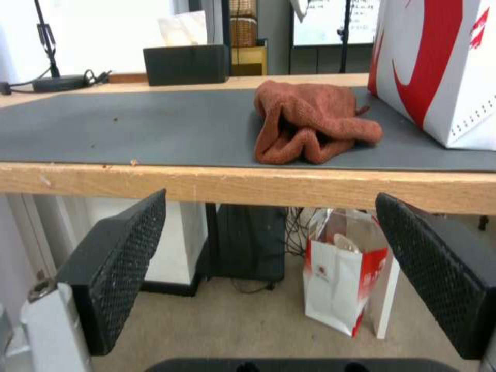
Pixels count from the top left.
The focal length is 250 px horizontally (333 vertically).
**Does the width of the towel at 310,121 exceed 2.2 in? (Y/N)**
Y.

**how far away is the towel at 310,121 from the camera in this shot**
It's 21.4 cm away.

